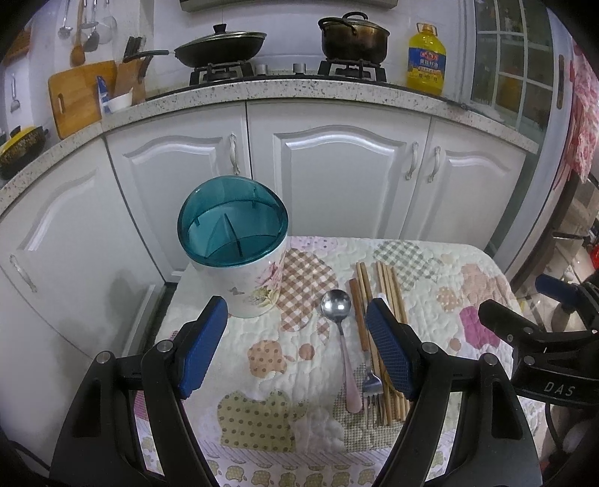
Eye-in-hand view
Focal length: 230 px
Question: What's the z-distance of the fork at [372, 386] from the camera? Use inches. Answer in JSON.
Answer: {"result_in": 8}

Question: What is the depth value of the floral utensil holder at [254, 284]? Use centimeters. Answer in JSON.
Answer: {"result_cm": 23}

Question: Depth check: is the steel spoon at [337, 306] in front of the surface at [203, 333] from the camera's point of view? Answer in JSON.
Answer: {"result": false}

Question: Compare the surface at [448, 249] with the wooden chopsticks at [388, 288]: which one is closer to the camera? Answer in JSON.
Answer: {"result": "wooden chopsticks at [388, 288]"}

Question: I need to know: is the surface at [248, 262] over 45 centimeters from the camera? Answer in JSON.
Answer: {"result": false}

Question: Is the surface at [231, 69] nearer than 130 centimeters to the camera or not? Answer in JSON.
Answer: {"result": true}

